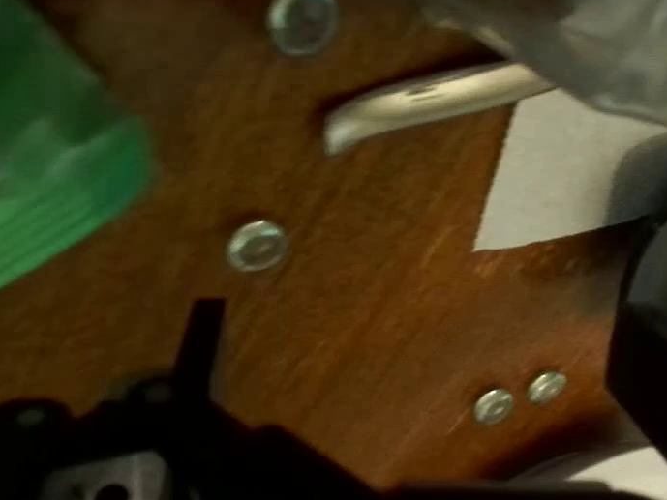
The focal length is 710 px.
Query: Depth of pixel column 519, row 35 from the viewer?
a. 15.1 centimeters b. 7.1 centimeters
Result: a
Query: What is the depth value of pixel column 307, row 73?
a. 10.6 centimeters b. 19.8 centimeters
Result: b
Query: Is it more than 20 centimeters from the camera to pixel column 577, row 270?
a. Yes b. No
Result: a
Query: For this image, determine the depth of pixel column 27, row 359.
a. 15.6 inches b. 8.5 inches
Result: b
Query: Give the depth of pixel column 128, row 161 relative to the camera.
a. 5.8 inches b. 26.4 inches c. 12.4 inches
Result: a
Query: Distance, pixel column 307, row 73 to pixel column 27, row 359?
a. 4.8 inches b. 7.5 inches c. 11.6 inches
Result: a
